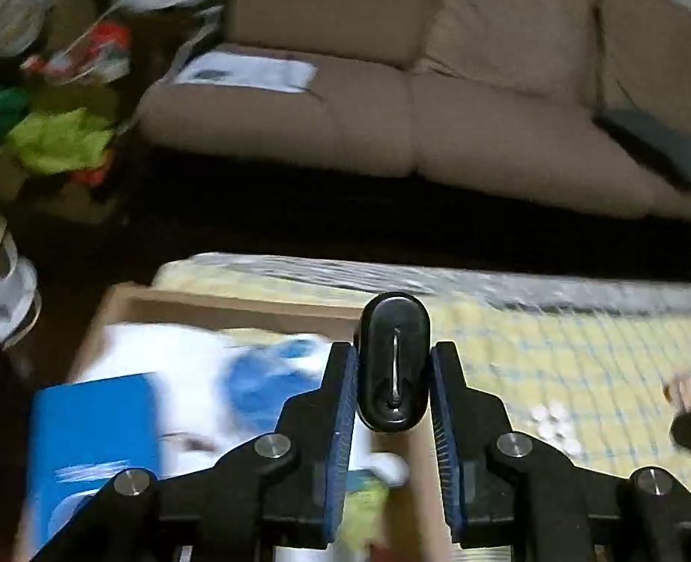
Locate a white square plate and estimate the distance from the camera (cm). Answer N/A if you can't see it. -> N/A
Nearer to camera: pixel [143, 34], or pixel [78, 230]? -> pixel [143, 34]
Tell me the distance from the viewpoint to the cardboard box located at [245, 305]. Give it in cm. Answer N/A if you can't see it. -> 34
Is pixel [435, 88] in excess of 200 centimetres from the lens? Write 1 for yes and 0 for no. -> 0
